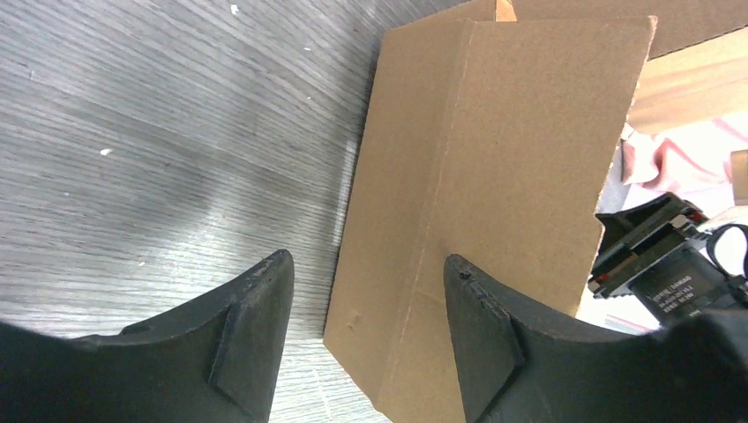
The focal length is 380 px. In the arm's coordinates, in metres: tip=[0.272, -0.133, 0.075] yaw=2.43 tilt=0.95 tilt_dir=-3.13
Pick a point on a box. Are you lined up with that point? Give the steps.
Box: pixel (499, 105)
Where the gripper would land if lowered vertically: (278, 222)
Error right in the image ~ 0.038 m
Error up in the image ~ 0.058 m
Image right, in the arm's axes = (cos(yaw), sin(yaw)) = (cos(2.43), sin(2.43)) = (-0.757, 0.653)
Image up, in the arm's axes = (-sin(yaw), cos(yaw)) = (-0.653, -0.757)
Move = error right * image right + error up * image up = 0.038 * (-0.757, 0.653) + 0.058 * (-0.653, -0.757) = (-0.067, -0.019) m
New position = tip + move = (0.272, -0.133) + (-0.067, -0.019) = (0.205, -0.152) m
Length of the move = sqrt((-0.067)**2 + (-0.019)**2) = 0.070 m
Lined up (within 0.02 m)? 0.070 >= 0.02, so no
